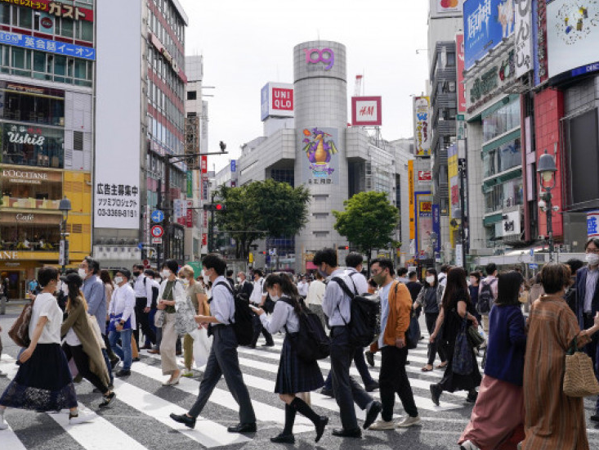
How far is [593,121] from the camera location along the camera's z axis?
112 ft

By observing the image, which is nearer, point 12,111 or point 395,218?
point 12,111

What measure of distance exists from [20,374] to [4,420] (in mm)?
886

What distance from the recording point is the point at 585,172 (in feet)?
115

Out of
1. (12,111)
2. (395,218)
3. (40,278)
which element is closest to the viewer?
(40,278)

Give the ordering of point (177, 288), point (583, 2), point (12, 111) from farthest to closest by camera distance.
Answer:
point (12, 111) → point (583, 2) → point (177, 288)

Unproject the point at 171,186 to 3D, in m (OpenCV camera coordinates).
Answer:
(-10.85, -3.21, 57.45)

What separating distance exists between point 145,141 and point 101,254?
29.9 feet

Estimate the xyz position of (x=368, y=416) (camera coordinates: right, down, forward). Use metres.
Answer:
(0.68, 1.88, 6.66)

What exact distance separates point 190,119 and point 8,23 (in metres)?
24.0

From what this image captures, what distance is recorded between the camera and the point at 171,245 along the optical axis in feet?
187

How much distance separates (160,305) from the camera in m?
10.3

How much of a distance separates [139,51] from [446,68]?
2800 centimetres

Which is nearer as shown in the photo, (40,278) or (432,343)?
(40,278)

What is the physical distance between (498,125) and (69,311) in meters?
41.0

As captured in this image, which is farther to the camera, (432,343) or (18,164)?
(18,164)

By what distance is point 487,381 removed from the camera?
5519 millimetres

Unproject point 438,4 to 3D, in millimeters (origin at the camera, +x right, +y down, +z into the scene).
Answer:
(14767, -23406, 71974)

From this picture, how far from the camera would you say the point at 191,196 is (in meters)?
66.4

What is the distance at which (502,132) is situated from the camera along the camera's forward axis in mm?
44111

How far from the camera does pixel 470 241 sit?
48950 mm

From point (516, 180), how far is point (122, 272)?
35.1 m

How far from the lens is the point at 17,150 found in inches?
1649
